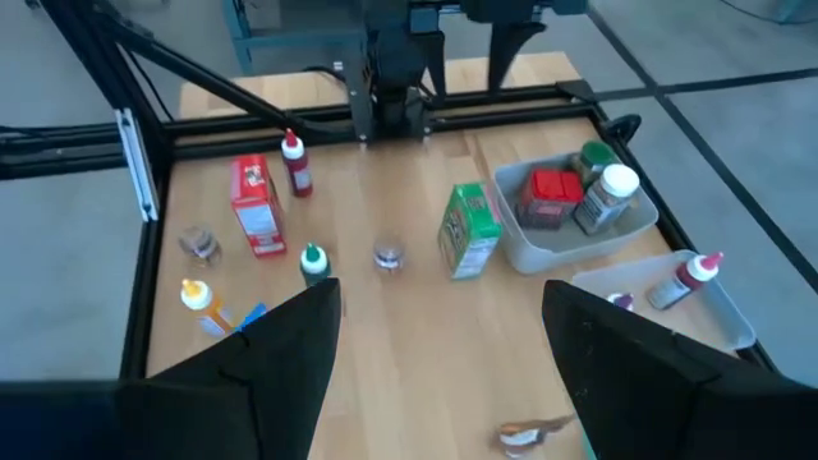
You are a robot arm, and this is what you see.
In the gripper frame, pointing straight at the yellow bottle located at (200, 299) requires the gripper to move down.
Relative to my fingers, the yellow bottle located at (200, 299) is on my left.
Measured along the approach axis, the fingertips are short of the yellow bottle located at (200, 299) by 10.9 inches.
